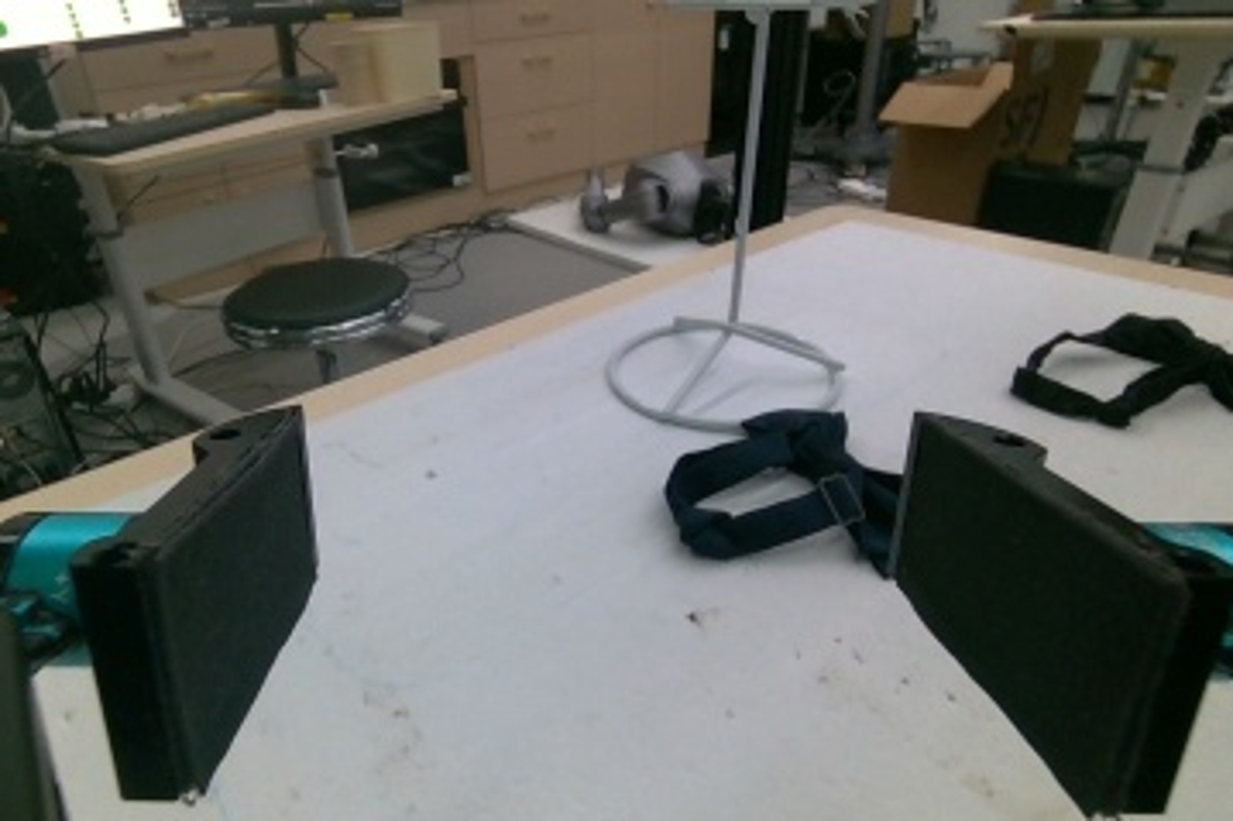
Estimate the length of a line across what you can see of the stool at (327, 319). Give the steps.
Physical span ~ 27.9 cm
Endpoints: (224, 319), (403, 319)
Span in the image = 403 - 224 = 179 px
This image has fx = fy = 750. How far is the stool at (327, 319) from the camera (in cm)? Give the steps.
Depth = focal length * physical span / span in the image = 750 * 27.9 / 179 = 116.9 cm
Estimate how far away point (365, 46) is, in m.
1.491
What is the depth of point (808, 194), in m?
3.069
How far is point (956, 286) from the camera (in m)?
0.540
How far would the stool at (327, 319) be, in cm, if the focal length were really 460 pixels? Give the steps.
Depth = focal length * physical span / span in the image = 460 * 27.9 / 179 = 71.7 cm
